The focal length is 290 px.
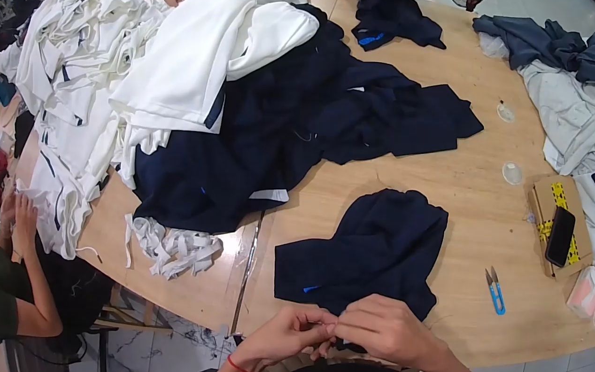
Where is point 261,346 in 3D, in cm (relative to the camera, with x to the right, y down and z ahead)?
(-5.8, 22.4, 35.7)

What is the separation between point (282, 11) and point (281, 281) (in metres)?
0.567

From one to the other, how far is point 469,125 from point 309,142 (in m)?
0.431

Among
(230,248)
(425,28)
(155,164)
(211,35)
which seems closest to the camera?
(211,35)

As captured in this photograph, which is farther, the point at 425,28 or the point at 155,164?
the point at 425,28

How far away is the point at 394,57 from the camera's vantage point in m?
0.761

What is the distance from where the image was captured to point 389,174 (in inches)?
25.65

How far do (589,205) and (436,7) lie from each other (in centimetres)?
88.6

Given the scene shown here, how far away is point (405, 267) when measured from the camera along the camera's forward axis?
0.528 metres

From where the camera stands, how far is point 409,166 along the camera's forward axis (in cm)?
65.9

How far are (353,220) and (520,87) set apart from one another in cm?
73.5

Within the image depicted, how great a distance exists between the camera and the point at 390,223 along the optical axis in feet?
1.838

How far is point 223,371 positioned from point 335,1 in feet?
3.688

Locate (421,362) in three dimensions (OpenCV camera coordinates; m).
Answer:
(0.157, 0.253, 0.320)

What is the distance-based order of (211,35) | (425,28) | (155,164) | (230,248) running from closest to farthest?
(211,35) < (155,164) < (230,248) < (425,28)

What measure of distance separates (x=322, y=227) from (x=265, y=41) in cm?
40.1

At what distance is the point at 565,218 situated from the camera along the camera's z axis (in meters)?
0.506

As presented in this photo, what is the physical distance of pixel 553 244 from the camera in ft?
1.621

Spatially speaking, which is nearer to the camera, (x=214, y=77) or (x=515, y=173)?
(x=214, y=77)

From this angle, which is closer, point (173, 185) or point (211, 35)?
point (211, 35)

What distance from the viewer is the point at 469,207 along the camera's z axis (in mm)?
602

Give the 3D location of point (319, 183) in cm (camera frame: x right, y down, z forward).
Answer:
(5.1, -0.6, 66.0)

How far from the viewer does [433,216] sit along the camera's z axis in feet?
1.721
